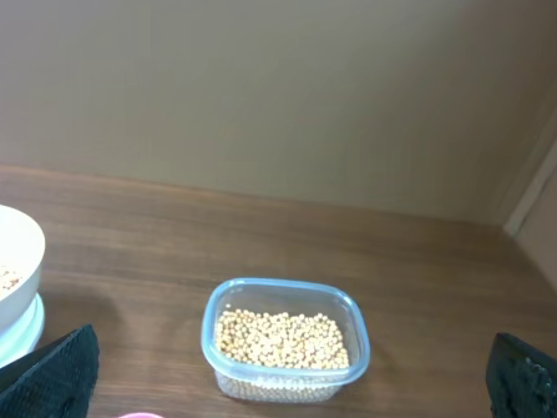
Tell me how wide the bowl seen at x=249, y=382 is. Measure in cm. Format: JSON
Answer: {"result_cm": 15.8}
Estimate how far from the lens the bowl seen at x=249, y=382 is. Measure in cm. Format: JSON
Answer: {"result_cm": 35.0}
